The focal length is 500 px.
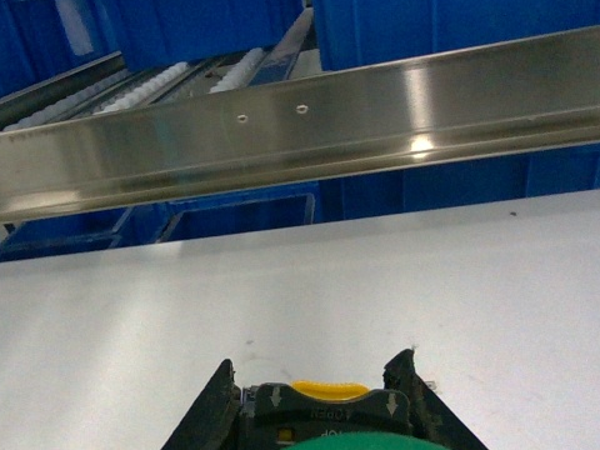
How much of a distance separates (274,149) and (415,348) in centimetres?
22.5

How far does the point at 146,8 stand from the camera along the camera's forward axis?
0.898m

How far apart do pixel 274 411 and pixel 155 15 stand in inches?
37.47

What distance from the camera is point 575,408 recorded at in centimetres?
35.1

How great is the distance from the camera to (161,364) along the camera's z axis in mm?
444

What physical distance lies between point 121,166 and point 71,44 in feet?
2.256

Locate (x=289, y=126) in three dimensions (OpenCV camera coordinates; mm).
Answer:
(-10, -91, 476)

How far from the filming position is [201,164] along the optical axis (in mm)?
503

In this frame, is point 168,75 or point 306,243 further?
point 168,75

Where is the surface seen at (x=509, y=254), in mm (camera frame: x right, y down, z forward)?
(198, 29, 486)

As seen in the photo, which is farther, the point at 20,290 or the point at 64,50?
the point at 64,50

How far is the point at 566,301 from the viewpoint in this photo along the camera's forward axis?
0.429 metres

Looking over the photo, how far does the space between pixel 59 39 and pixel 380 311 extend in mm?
899

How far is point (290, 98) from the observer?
46.0cm

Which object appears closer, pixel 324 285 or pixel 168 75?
pixel 324 285

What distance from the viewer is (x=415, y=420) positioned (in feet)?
0.258

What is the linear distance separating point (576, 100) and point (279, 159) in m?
0.267

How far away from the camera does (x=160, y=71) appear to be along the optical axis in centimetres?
97.3

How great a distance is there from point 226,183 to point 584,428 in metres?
0.365

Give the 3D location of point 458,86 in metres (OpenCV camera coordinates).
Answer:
(0.136, -0.119, 0.451)

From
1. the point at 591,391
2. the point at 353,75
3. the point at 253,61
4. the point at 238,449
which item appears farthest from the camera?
the point at 253,61

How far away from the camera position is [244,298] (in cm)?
49.7

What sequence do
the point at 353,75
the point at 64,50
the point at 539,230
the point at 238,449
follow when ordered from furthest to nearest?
the point at 64,50 → the point at 539,230 → the point at 353,75 → the point at 238,449
